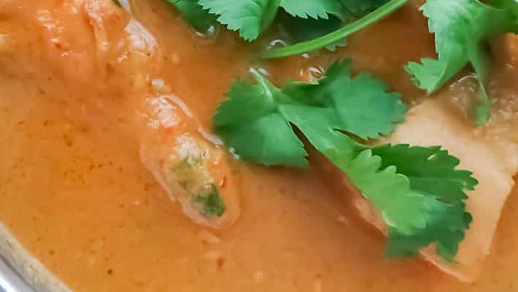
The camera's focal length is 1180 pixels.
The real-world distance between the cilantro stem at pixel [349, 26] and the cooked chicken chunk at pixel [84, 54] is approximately 4.7 centimeters.
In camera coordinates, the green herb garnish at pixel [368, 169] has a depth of 20.2 centimeters.
